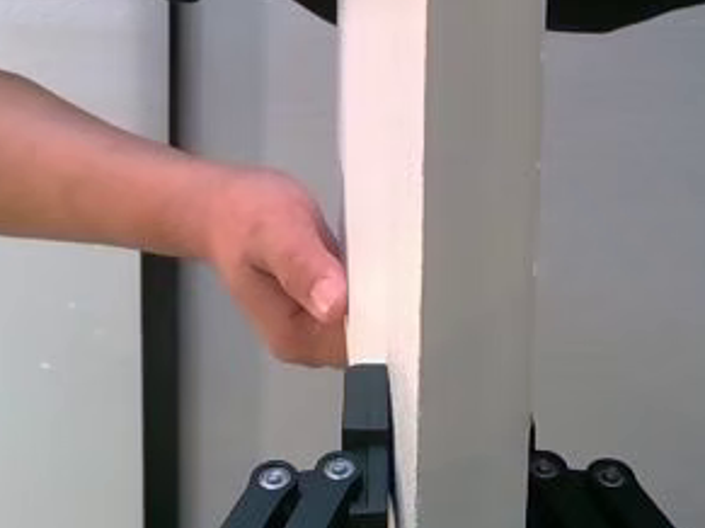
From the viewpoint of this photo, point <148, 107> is 133 cm away.
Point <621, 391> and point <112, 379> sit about 78 cm from each other.
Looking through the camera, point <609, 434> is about 153 cm away.
